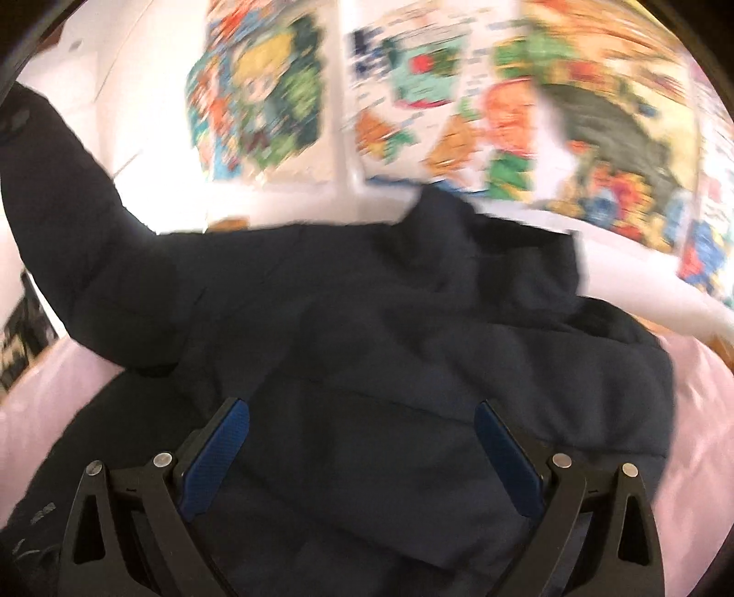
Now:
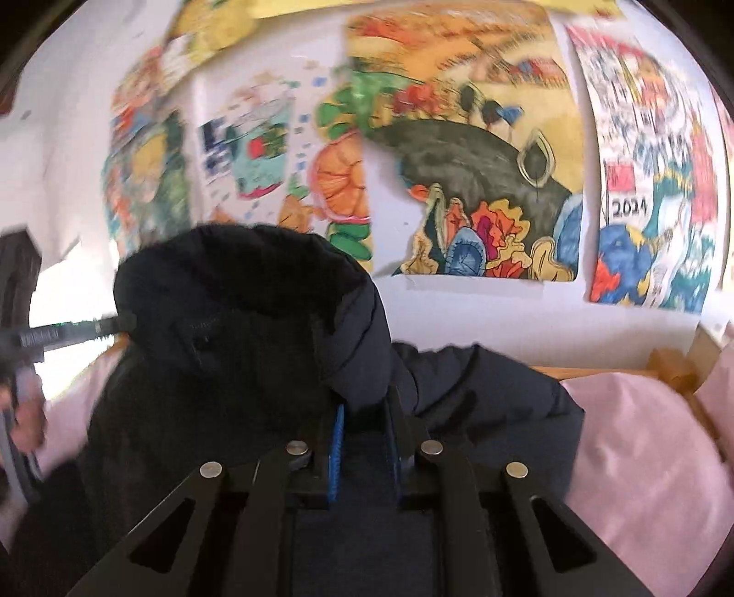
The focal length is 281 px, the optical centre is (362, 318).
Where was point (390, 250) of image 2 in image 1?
[544, 188]
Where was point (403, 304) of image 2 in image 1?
hidden
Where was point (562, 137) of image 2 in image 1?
[680, 143]
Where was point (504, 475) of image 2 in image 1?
on the gripper
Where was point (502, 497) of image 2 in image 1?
on the gripper
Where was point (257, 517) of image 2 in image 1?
on the gripper
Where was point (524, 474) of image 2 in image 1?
on the gripper
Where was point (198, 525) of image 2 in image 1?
on the gripper
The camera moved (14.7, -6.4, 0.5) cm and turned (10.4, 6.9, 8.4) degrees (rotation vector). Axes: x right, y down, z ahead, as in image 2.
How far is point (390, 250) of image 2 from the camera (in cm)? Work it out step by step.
Same point in image 1: (544, 188)
Lens distortion: too large to triangulate
Depth by eye ~ 33.8 cm
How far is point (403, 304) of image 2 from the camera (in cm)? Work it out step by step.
Same point in image 1: hidden, so can't triangulate
Depth by eye ~ 36.8 cm
